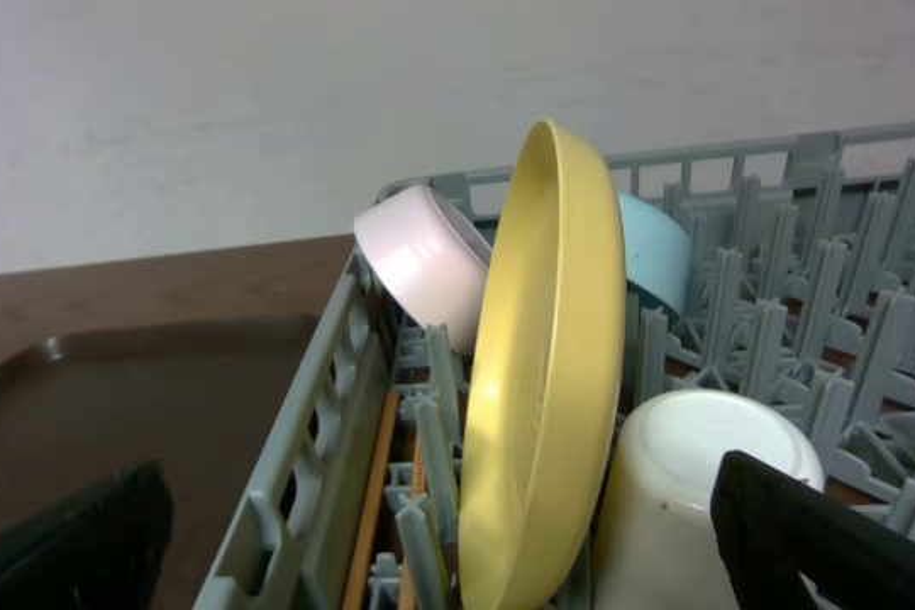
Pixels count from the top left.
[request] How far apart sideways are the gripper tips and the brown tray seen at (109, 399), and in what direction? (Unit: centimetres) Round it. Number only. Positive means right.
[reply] -25
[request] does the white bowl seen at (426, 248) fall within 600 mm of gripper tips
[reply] Yes.
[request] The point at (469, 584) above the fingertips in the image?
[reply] No.
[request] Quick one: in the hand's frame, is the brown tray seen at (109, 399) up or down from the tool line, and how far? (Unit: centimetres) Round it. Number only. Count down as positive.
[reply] 17
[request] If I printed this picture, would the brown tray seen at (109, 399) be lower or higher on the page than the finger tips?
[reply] Higher.
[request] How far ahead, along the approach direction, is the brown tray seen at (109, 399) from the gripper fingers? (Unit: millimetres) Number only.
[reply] 278
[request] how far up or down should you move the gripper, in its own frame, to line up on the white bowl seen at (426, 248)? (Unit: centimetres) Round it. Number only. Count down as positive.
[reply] 3
